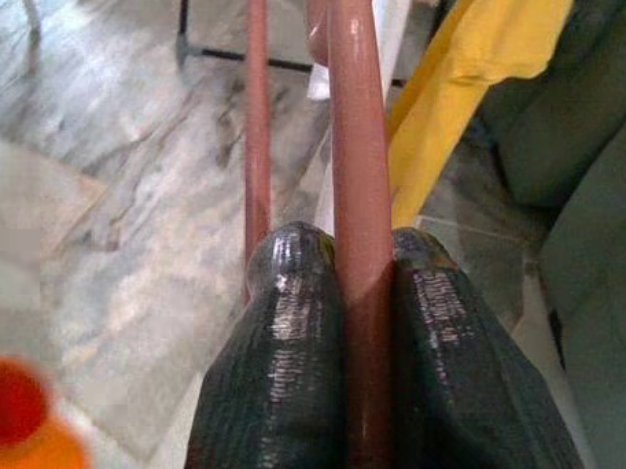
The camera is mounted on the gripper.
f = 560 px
How far does the camera sit from the surface at (157, 113)?
Answer:
108.0 cm
Does the camera see the surface at (11, 266) at a greater distance than the surface at (379, 343)? (yes/no)
Answer:
Yes
How far does the surface at (184, 44) lie from the point of view of this shot?
Answer:
116.3 cm
How far from the surface at (157, 113) is the surface at (466, 313)?
Answer:
109.1 cm
how far is the surface at (121, 303) from the surface at (118, 460) in real life
Answer:
22.3 cm
